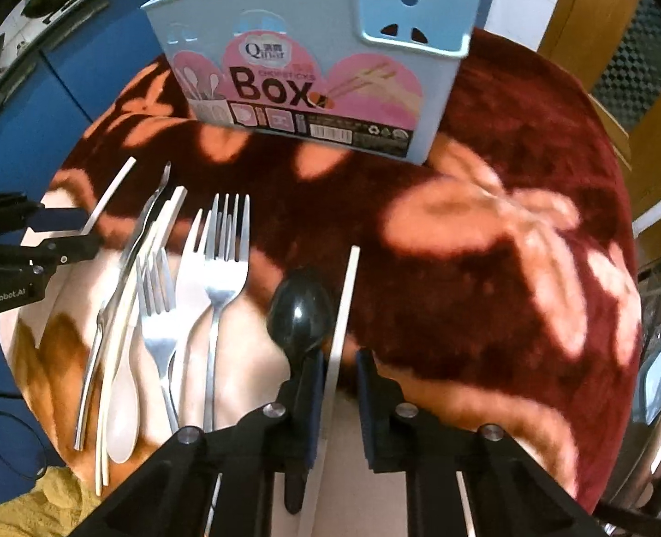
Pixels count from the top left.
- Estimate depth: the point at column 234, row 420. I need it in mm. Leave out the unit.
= 111
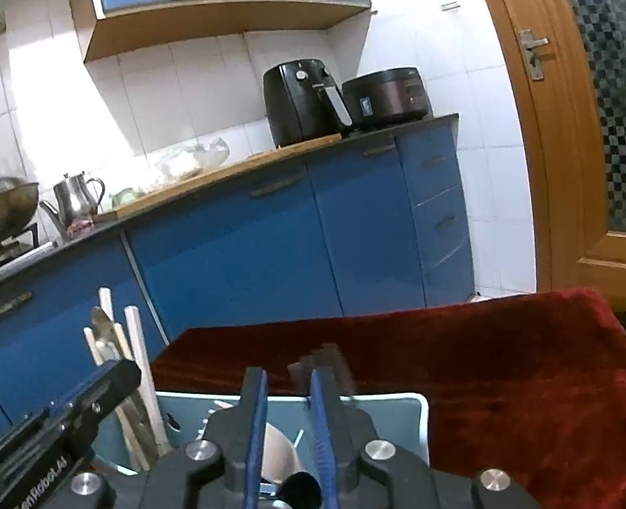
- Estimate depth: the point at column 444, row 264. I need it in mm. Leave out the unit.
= 1373
